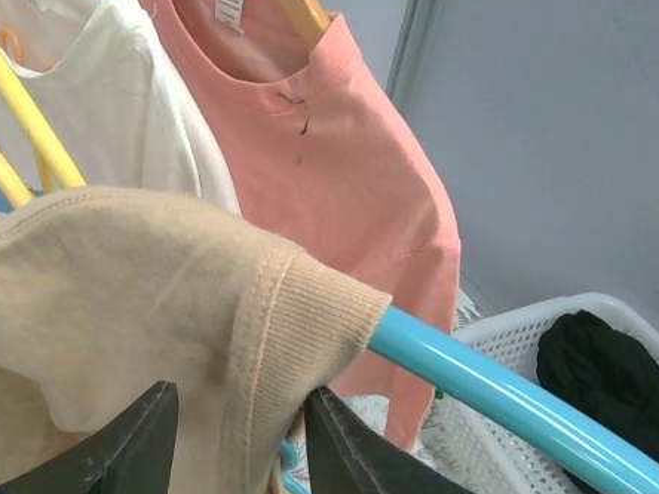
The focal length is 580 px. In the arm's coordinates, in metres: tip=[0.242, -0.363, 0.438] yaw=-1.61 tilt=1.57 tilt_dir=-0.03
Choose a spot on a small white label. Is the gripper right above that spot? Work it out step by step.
Small white label: pixel (226, 5)
Going straight down, the gripper lands at: (234, 397)
Gap right in the picture ≈ -0.008 m
Gap up in the picture ≈ 0.342 m
Picture right, in the arm's axes = (cos(yaw), sin(yaw)) = (cos(-1.61), sin(-1.61)) = (-0.039, -0.999)
Picture up, in the arm's axes = (-sin(yaw), cos(yaw)) = (0.999, -0.039)
Move = gap right × picture right + gap up × picture up = -0.008 × (-0.039, -0.999) + 0.342 × (0.999, -0.039) = (0.342, -0.005) m
Goal = tip + move = (0.242, -0.363) + (0.342, -0.005) = (0.584, -0.368) m
Distance to move = √(0.342² + (-0.005)²) = 0.342 m
Lined up (within 0.02 m)? 0.342 ≥ 0.02, so no
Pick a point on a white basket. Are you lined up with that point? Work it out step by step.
White basket: pixel (514, 473)
Going straight down, the gripper lands at: (234, 397)
Gap right in the picture ≈ 0.265 m
Gap up in the picture ≈ 0.138 m (measured in the arm's xy plane; from this camera angle, the point appears below the landing spot)
Picture right, in the arm's axes = (cos(yaw), sin(yaw)) = (cos(-1.61), sin(-1.61)) = (-0.039, -0.999)
Picture up, in the arm's axes = (-sin(yaw), cos(yaw)) = (0.999, -0.039)
Move = gap right × picture right + gap up × picture up = 0.265 × (-0.039, -0.999) + 0.138 × (0.999, -0.039) = (0.128, -0.270) m
Goal = tip + move = (0.242, -0.363) + (0.128, -0.270) = (0.370, -0.633) m
Distance to move = √(0.128² + (-0.270)²) = 0.299 m
Lined up (within 0.02 m)? 0.299 ≥ 0.02, so no
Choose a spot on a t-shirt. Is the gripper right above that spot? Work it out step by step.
T-shirt: pixel (101, 79)
Going straight down, the gripper lands at: (234, 397)
Gap right in the picture ≈ -0.073 m
Gap up in the picture ≈ 0.216 m
Picture right, in the arm's axes = (cos(yaw), sin(yaw)) = (cos(-1.61), sin(-1.61)) = (-0.039, -0.999)
Picture up, in the arm's axes = (-sin(yaw), cos(yaw)) = (0.999, -0.039)
Move = gap right × picture right + gap up × picture up = -0.073 × (-0.039, -0.999) + 0.216 × (0.999, -0.039) = (0.219, 0.065) m
Goal = tip + move = (0.242, -0.363) + (0.219, 0.065) = (0.461, -0.298) m
Distance to move = √(0.219² + 0.065²) = 0.228 m
Lined up (within 0.02 m)? 0.228 ≥ 0.02, so no
